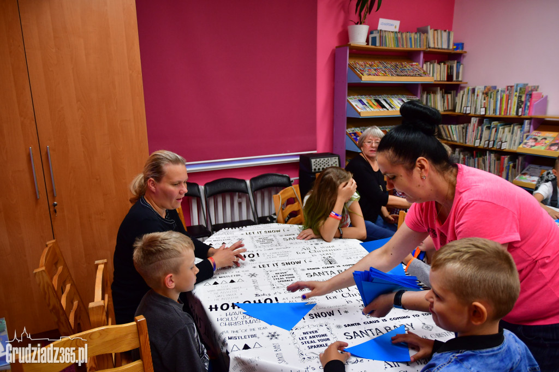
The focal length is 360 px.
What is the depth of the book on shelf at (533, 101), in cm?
401.6
